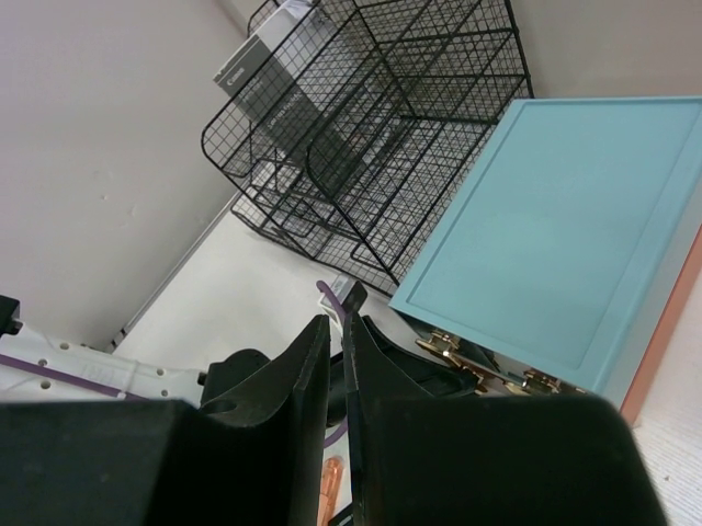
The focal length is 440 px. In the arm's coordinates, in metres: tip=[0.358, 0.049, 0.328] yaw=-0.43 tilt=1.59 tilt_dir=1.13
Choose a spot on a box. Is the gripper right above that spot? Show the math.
Box: pixel (548, 231)
Spot straight below the gripper: (477, 453)
Error right in the picture ≈ 0.083 m
Error up in the picture ≈ 0.137 m
Picture right, in the arm's axes = (cos(yaw), sin(yaw)) = (cos(-0.43), sin(-0.43)) = (0.909, -0.417)
Picture up, in the arm's axes = (-sin(yaw), cos(yaw)) = (0.417, 0.909)
Move = error right × picture right + error up × picture up = 0.083 × (0.909, -0.417) + 0.137 × (0.417, 0.909) = (0.133, 0.090) m
Target = tip + move = (0.358, 0.049) + (0.133, 0.090) = (0.491, 0.139) m
Length of the move = √(0.133² + 0.090²) = 0.161 m
Lined up (within 0.02 m)? 0.161 ≥ 0.02, so no
